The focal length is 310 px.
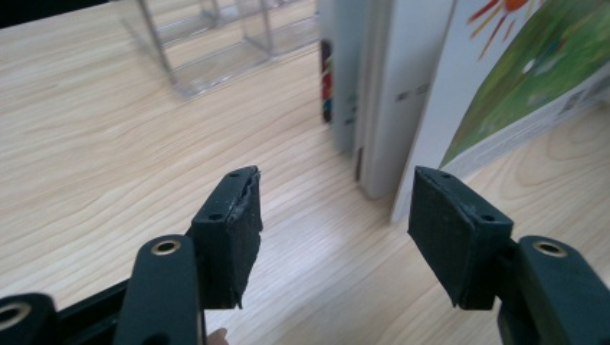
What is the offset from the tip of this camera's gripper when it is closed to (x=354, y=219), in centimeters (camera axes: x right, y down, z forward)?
(1.5, 1.5, 4.1)

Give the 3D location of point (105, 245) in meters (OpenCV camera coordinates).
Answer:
(-0.099, 0.036, 0.154)

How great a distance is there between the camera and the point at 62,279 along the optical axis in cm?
14.3

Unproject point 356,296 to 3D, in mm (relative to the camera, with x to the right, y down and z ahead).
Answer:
(21, 51, 129)

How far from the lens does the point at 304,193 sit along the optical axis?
16.7 cm

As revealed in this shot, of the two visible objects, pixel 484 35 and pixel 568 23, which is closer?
pixel 484 35

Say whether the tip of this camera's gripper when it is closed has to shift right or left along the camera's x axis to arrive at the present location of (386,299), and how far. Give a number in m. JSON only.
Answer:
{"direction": "right", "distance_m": 0.024}

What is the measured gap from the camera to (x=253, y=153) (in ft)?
0.624

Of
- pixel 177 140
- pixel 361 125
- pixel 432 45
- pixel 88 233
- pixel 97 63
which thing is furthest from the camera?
pixel 97 63

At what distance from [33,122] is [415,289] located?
0.276 m

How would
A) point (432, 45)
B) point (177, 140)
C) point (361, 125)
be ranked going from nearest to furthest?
point (432, 45), point (361, 125), point (177, 140)

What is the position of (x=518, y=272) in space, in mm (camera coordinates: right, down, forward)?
(42, 19, 60)

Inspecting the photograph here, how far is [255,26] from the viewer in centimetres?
24.8

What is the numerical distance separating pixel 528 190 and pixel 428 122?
0.093m

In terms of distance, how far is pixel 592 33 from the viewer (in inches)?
5.15

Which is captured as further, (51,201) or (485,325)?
(51,201)

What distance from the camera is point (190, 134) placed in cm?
20.6

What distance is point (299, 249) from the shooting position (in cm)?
14.6

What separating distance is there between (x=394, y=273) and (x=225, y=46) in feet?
0.803

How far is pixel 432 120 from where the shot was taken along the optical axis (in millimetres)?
105

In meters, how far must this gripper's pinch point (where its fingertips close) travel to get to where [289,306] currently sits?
0.053

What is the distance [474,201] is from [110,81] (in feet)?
0.940

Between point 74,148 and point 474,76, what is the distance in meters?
0.232

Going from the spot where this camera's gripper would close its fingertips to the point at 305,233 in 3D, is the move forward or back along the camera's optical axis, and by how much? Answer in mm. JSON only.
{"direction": "forward", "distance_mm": 37}

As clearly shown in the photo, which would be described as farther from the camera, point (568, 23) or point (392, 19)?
point (568, 23)

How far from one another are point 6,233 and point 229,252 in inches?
6.64

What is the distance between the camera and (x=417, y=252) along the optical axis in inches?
5.53
